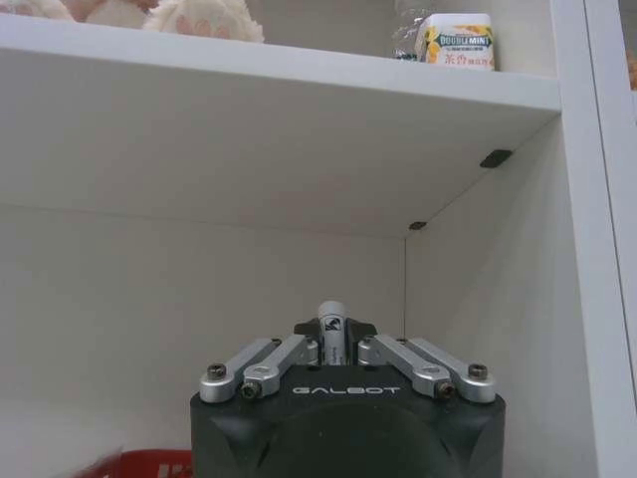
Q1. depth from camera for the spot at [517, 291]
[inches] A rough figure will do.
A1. Approx. 8 in.

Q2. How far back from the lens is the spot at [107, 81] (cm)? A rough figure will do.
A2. Approx. 18 cm.

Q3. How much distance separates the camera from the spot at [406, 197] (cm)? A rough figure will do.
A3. Approx. 30 cm.

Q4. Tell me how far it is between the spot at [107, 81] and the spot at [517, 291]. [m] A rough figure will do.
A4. Approx. 0.23 m.

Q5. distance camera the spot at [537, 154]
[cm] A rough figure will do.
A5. Approx. 20 cm.

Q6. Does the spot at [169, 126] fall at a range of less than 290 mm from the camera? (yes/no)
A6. Yes.

